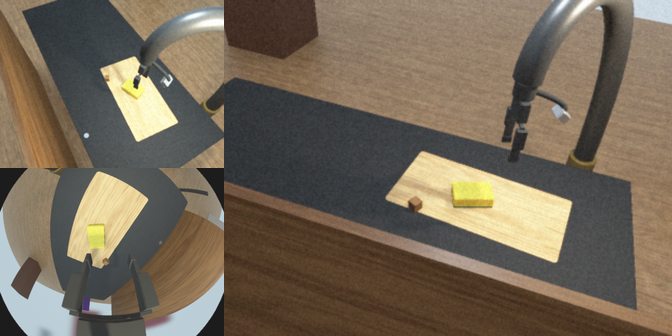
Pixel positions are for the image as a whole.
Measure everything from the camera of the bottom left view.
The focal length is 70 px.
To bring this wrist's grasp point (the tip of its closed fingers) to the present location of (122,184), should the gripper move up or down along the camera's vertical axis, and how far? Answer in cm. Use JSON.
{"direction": "up", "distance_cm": 28.0}

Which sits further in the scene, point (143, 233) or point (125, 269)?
point (125, 269)

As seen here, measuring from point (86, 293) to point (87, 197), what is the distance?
0.970m

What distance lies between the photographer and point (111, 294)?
819mm

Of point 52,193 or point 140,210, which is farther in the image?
point 52,193

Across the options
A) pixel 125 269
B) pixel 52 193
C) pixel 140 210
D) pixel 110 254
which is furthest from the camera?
pixel 52 193

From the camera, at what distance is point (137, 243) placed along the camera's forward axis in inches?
15.00

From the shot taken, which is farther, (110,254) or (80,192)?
(110,254)

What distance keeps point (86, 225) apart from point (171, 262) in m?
0.579

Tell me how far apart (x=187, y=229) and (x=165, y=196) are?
11.94 inches

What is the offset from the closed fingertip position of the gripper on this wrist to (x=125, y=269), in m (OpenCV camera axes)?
(0.101, 0.111, 0.372)

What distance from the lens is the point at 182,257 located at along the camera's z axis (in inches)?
12.61

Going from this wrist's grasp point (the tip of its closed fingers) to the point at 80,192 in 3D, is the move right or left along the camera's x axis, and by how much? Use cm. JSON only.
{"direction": "left", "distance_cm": 12.6}

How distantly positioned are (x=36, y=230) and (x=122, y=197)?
6.091ft

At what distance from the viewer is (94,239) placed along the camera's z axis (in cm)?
31.9

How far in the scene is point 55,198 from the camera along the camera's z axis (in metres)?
0.207

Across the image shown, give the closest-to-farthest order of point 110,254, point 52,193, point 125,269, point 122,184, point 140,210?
1. point 122,184
2. point 140,210
3. point 110,254
4. point 125,269
5. point 52,193

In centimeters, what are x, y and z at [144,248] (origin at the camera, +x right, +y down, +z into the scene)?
(18.6, -2.2, 40.0)

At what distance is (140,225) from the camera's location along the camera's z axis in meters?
0.317

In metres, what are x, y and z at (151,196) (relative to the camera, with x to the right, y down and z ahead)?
(0.172, -0.245, 0.227)

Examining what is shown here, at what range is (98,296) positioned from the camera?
2.839ft

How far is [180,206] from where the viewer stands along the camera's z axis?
0.226m

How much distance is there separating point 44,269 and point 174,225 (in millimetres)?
3171

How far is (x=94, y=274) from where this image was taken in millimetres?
534

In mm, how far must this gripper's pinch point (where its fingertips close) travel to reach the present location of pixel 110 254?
286

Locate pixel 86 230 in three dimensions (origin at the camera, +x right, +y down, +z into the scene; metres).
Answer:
(-0.122, -0.103, 0.326)

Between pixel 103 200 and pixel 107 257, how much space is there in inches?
11.89
